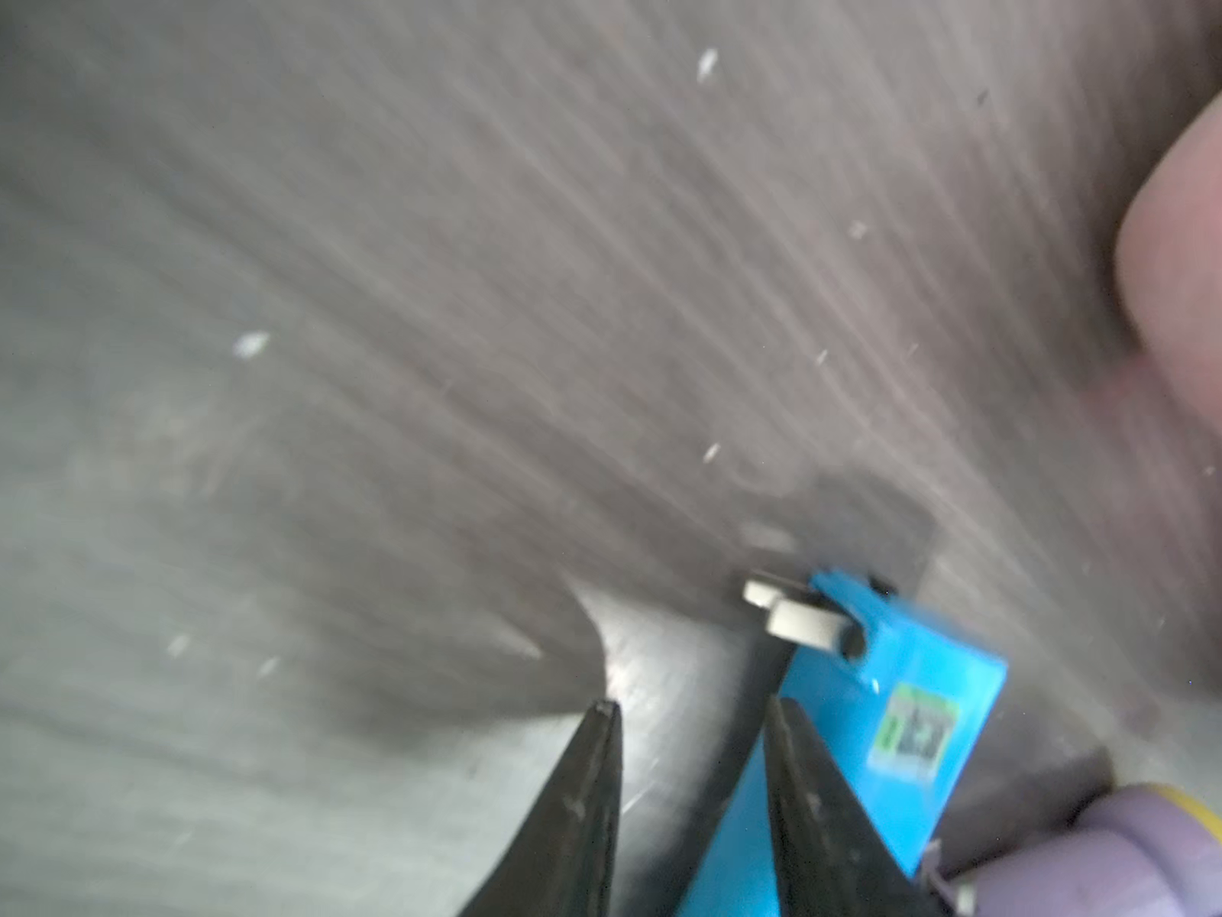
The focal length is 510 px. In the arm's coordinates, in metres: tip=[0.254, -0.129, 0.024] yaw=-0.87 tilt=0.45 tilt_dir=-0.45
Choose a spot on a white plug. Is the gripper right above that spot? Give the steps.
White plug: pixel (795, 622)
Going straight down, the gripper lands at: (667, 692)
Error right in the image ~ 0.020 m
Error up in the image ~ 0.019 m
Image right, in the arm's axes = (cos(yaw), sin(yaw)) = (cos(-0.87), sin(-0.87)) = (0.645, -0.764)
Image up, in the arm's axes = (-sin(yaw), cos(yaw)) = (0.764, 0.645)
Move = error right * image right + error up * image up = 0.020 * (0.645, -0.764) + 0.019 * (0.764, 0.645) = (0.027, -0.003) m
New position = tip + move = (0.254, -0.129) + (0.027, -0.003) = (0.281, -0.132) m
Length of the move = sqrt(0.027**2 + (-0.003)**2) = 0.027 m
Lined up (within 0.02 m)? 0.027 >= 0.02, so no
